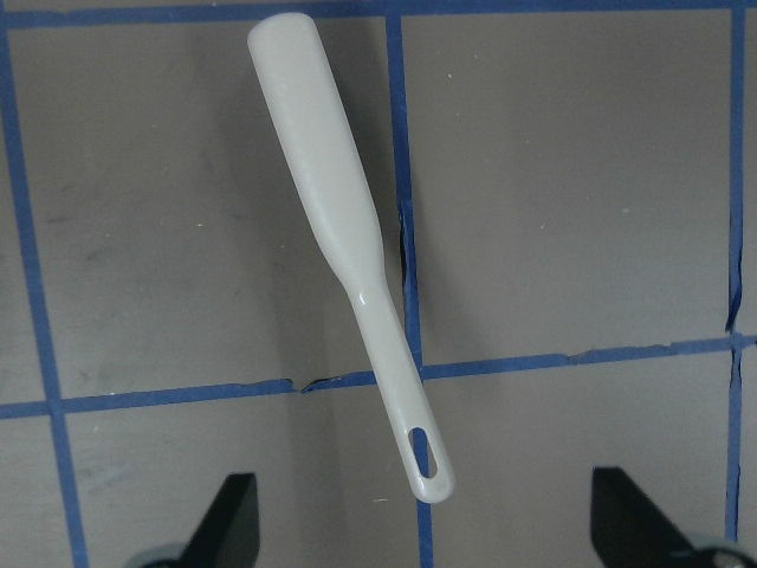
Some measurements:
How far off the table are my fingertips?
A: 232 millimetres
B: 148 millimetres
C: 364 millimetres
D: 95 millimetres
A
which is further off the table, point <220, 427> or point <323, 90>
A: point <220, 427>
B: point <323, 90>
B
